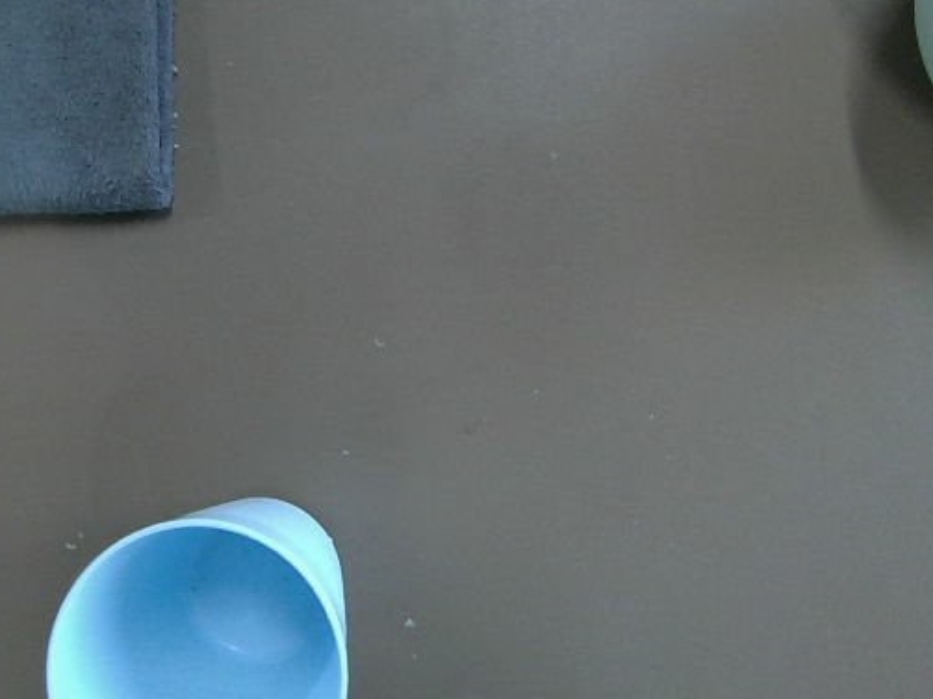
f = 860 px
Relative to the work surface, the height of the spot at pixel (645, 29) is 0 cm.
